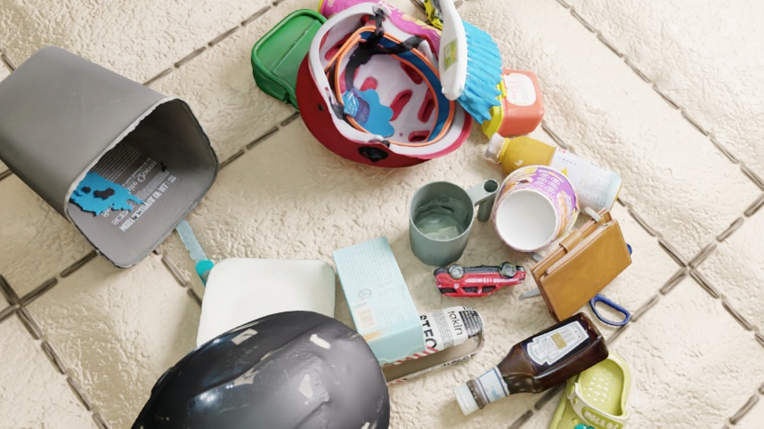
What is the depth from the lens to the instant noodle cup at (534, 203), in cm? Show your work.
Edge pixels: (534, 165), (534, 252)
Physical size across the view: about 11.4 cm
Apparent size = 252 - 165 = 87 px
Focal length: about 820 px
Depth = focal length * physical size / apparent size = 820 * 11.4 / 87 = 107.4 cm
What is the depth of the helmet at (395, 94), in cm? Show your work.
Edge pixels: (302, 117), (471, 117)
Physical size across the view: about 23.1 cm
Apparent size = 471 - 302 = 169 px
Depth = focal length * physical size / apparent size = 820 * 23.1 / 169 = 112.1 cm
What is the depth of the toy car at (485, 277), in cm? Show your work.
Edge pixels: (434, 279), (525, 277)
Physical size across the view: about 11.9 cm
Apparent size = sqrt((525 - 434)^2 + (279 - 277)^2) = 91 px
Depth = focal length * physical size / apparent size = 820 * 11.9 / 91 = 107.2 cm
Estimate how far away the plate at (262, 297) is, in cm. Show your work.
Edge pixels: (200, 307), (336, 277)
Physical size across the view: about 17.4 cm
Apparent size = sqrt((336 - 200)^2 + (307 - 277)^2) = 139 px
Depth = focal length * physical size / apparent size = 820 * 17.4 / 139 = 102.6 cm
